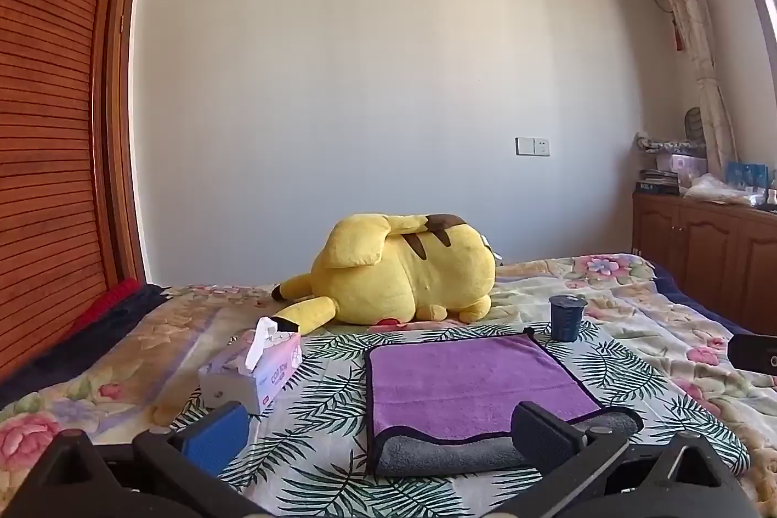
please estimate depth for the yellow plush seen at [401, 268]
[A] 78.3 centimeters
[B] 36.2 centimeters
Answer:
A
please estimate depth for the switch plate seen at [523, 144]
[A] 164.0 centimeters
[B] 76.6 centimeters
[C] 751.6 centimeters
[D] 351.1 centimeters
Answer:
A
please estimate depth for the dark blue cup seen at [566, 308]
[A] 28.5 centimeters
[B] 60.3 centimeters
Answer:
B
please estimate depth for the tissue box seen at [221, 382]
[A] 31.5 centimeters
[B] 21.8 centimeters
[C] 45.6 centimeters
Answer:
C
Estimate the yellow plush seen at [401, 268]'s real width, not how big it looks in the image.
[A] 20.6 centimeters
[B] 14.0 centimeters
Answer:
A
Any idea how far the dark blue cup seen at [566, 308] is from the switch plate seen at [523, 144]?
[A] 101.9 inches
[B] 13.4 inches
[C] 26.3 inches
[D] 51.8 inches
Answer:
D
